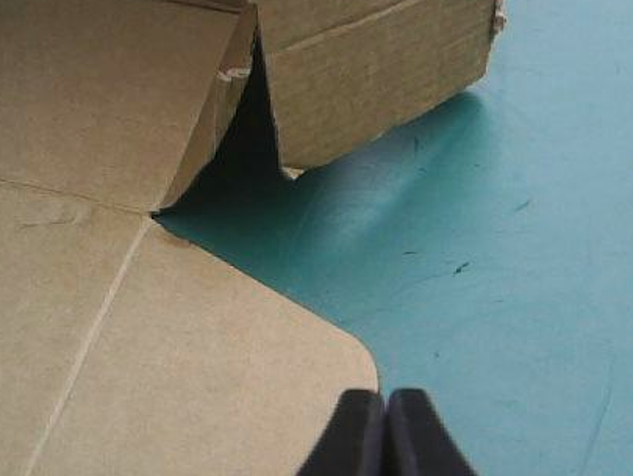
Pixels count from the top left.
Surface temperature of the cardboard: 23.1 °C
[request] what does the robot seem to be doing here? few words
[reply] Handling or folding a cardboard box
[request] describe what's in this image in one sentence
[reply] An open brown cardboard piece with folded flaps sits on a blue-green surface, with dark gripper tips visible at the bottom edge.
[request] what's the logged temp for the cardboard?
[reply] The cardboard's surface temperature is 23.1 °C.
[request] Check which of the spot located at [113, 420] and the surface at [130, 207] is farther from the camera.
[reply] The more distant is the surface at [130, 207].
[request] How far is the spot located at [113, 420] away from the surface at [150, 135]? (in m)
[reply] Somewhere around 0.109 m.
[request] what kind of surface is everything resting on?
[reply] It's a smooth blue-green surface with a few dark marks or bits on it.
